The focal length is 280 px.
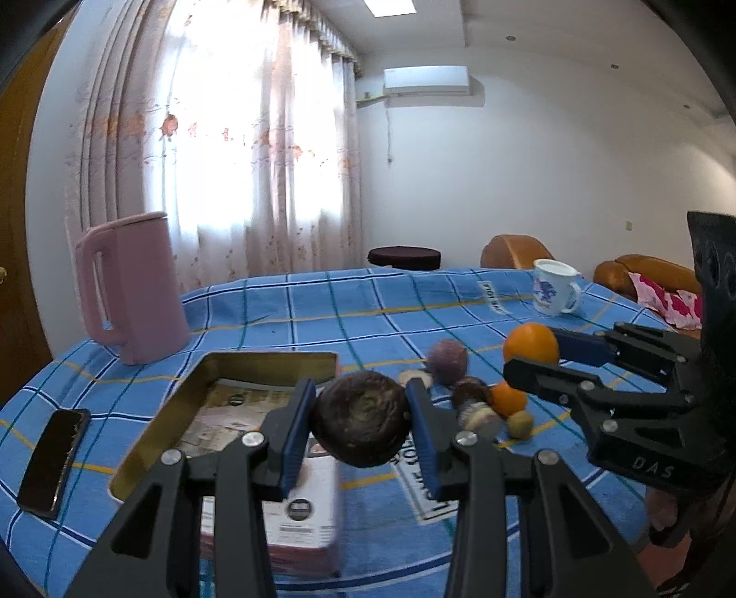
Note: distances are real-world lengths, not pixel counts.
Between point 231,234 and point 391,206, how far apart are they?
1752 millimetres

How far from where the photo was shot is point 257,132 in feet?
3.888

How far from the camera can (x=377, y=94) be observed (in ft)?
7.043

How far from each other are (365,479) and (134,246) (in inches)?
15.45

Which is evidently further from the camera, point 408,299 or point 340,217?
point 340,217

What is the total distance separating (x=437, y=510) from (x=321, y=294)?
401 millimetres

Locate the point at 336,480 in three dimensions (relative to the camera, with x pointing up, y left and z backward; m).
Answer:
(-0.094, 0.014, -0.140)

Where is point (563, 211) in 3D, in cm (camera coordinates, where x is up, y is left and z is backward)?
(97.2, -191.6, -200.2)

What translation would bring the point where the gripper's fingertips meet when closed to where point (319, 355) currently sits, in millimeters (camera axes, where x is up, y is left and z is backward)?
(-6, 40, -145)

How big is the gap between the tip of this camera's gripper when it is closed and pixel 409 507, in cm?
10.5

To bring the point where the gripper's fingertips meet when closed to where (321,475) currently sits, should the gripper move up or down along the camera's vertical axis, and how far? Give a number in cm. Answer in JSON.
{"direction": "down", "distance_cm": 8.6}

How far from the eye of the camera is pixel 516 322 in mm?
445

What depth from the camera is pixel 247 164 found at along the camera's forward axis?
1226 mm

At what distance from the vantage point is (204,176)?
0.989 metres

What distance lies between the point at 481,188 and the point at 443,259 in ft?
2.557

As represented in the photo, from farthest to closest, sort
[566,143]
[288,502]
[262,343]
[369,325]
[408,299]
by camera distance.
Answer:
1. [566,143]
2. [408,299]
3. [369,325]
4. [262,343]
5. [288,502]

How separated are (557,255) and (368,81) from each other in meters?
2.539

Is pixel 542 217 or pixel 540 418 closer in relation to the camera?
pixel 540 418

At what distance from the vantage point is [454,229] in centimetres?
244.1

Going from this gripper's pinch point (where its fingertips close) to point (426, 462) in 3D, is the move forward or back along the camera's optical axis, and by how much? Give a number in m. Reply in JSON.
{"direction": "back", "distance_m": 0.053}

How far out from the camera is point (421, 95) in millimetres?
2056

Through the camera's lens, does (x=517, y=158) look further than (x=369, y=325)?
Yes

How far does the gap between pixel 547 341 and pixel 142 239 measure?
1.484 feet

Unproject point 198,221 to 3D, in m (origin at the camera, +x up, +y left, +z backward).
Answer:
(0.411, 0.708, -1.039)

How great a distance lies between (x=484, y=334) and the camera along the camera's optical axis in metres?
0.407

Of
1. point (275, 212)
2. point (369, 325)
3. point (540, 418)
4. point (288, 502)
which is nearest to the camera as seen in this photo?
point (288, 502)

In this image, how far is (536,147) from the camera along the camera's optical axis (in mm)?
1892
